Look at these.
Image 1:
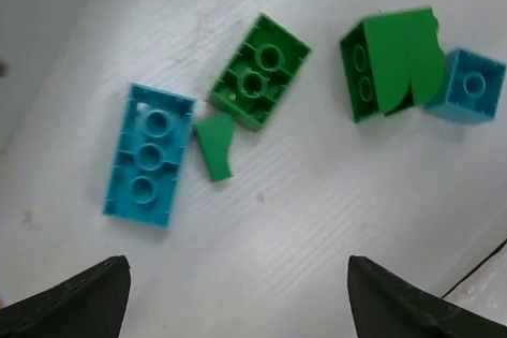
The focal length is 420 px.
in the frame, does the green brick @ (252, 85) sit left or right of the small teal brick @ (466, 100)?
Left
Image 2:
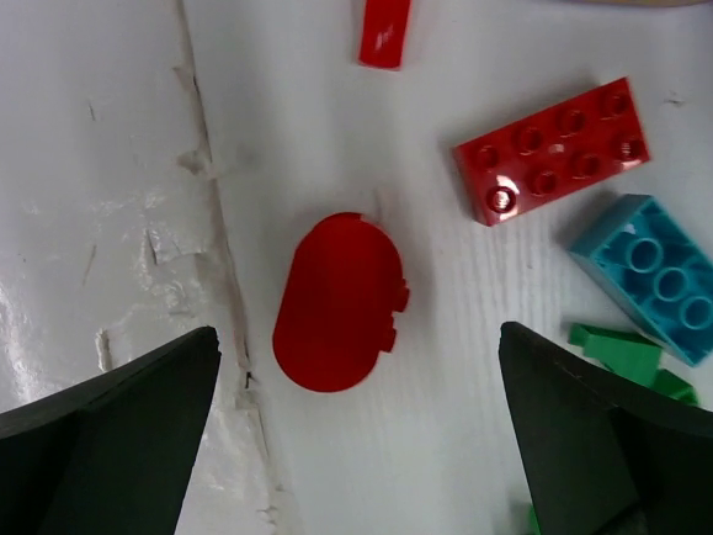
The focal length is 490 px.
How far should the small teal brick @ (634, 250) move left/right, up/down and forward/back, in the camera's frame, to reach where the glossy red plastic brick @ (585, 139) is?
1.0 inches to the left; 1.5 inches up; 0.5 inches back
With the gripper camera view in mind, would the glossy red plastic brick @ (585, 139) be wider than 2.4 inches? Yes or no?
No
